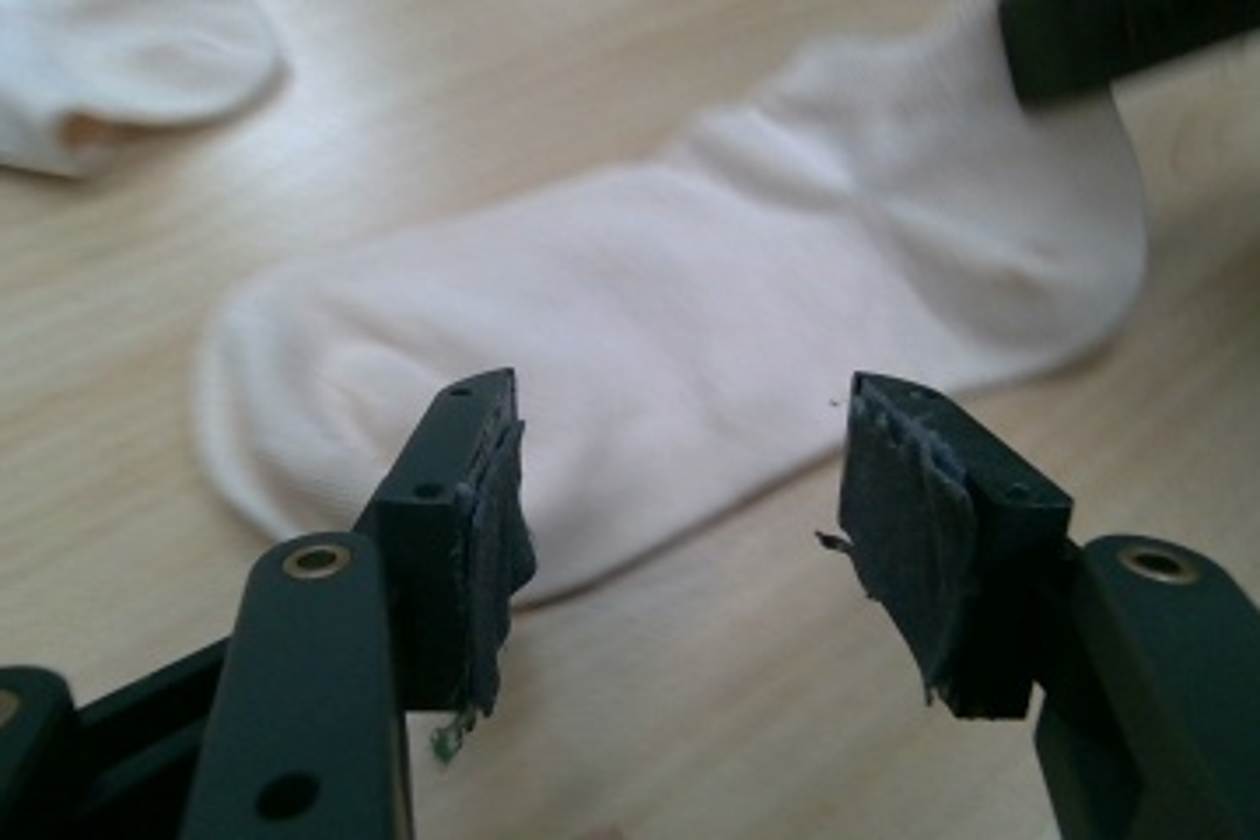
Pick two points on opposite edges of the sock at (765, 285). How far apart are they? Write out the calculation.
Physical size ≈ 18.5 cm
Endpoints: (239, 506), (1123, 136)
Apparent size = √((1123 - 239)² + (506 - 136)²) = 958 px
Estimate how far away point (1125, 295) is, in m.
0.164
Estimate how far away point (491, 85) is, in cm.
19.3
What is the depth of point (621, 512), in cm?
13.4
